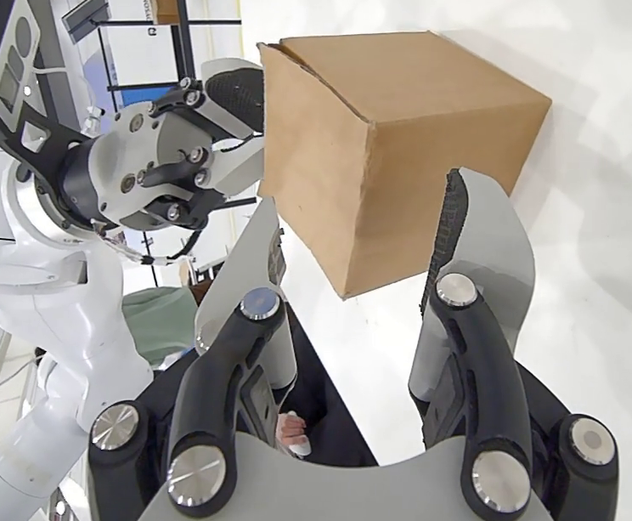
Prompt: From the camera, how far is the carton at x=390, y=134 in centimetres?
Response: 11.9

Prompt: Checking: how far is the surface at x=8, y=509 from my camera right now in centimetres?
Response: 49.1

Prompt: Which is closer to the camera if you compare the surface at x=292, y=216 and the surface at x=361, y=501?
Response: surface at x=361, y=501

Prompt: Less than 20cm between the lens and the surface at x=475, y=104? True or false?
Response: True

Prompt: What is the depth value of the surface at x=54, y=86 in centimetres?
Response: 109.2

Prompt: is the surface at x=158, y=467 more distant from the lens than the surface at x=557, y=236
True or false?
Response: False

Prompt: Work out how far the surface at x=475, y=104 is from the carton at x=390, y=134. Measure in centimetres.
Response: 3.6

